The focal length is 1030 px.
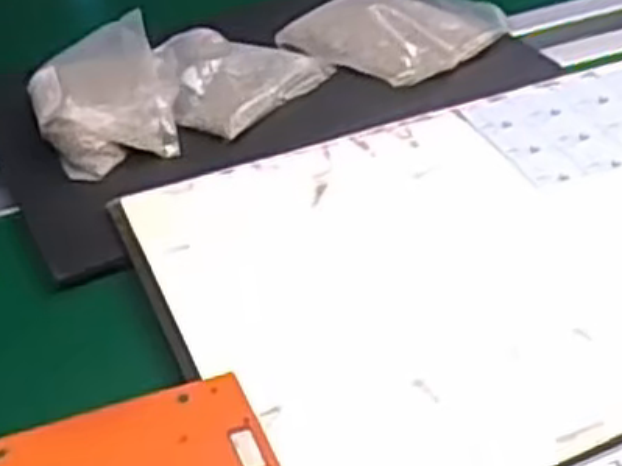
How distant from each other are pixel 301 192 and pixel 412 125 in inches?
4.71

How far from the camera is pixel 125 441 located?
54.5 cm

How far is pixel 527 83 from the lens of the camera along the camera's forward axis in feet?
2.96

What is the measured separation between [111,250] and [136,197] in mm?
55

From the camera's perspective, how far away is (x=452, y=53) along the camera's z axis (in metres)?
0.94

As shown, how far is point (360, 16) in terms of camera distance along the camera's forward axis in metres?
0.96

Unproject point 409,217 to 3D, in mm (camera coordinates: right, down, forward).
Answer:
(73, -12, 764)

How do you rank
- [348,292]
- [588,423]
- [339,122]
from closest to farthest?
[588,423] < [348,292] < [339,122]

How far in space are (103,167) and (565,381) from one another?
1.390 ft

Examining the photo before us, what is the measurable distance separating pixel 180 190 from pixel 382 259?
6.75 inches

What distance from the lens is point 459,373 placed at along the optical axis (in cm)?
62.4

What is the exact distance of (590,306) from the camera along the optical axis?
66.1 cm

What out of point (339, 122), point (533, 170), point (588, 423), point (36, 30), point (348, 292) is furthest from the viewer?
point (36, 30)

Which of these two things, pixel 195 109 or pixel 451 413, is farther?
pixel 195 109

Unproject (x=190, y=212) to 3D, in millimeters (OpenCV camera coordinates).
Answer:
(-89, -15, 771)

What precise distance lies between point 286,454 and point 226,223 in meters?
0.23

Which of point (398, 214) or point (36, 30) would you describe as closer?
point (398, 214)

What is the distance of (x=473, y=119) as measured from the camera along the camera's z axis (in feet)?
2.78

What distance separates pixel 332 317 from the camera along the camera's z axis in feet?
2.26

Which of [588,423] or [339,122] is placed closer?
[588,423]

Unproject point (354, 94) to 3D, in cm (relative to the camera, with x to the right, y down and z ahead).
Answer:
(3.8, -12.2, 89.8)

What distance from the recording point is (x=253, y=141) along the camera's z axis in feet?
2.89

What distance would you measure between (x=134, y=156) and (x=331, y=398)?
0.33m
